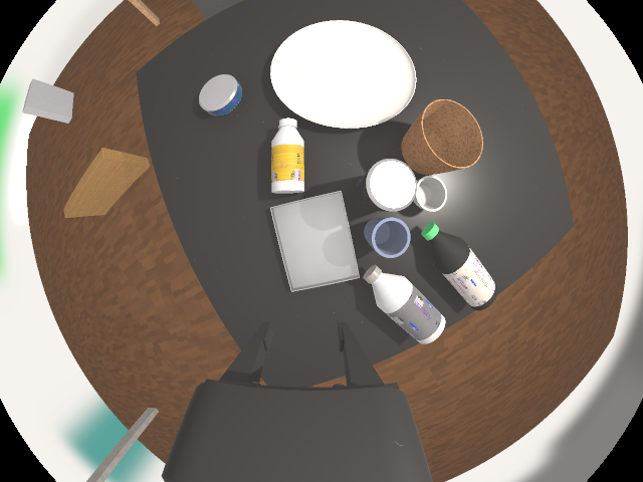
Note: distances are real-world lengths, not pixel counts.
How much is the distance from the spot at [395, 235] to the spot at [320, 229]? roughly 0.126m
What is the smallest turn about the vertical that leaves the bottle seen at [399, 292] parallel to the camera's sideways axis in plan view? roughly 42°
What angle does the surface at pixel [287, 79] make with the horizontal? roughly 22°
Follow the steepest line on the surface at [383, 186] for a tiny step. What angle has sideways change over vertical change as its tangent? roughly 90°
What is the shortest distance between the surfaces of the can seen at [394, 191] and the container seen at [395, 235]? roughly 0.008m
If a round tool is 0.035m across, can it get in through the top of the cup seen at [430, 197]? yes
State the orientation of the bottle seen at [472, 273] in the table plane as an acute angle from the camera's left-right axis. roughly 42°
